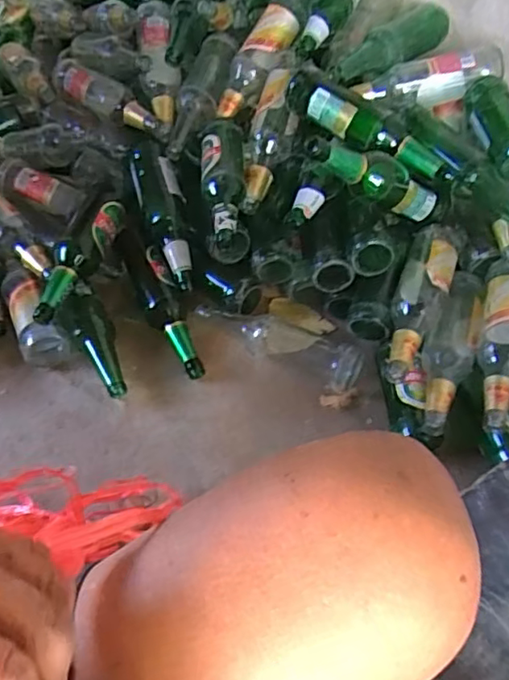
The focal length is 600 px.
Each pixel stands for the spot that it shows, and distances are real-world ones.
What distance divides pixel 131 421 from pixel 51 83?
2.137ft

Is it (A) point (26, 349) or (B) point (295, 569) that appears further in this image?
(A) point (26, 349)

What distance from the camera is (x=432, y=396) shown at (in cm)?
77.8

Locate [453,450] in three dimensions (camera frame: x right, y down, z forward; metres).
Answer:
(0.278, 0.154, 0.827)

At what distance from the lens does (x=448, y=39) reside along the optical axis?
101.8 centimetres

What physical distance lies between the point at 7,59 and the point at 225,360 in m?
0.749

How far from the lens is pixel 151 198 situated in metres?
1.042

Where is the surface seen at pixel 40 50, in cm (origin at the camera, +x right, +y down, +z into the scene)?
(-46.6, -63.0, 133.6)

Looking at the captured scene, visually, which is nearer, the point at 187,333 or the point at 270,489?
the point at 270,489

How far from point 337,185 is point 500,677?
0.675 meters

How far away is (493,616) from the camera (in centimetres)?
49.6

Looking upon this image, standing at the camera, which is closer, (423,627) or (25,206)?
(423,627)

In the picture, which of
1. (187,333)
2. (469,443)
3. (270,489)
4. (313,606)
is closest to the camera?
(313,606)

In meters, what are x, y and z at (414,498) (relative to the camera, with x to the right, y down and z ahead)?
(0.066, 0.066, 0.244)

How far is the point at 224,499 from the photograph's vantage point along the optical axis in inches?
10.31

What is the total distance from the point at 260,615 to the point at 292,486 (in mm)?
51

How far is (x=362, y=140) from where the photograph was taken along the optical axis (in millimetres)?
885

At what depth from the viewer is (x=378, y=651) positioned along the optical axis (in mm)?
224

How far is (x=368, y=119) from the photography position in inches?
34.02

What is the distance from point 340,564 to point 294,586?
0.020 meters

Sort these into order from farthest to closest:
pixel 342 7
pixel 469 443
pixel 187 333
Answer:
pixel 342 7 → pixel 187 333 → pixel 469 443

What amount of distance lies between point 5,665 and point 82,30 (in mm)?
1254

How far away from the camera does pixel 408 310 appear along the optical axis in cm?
81.5
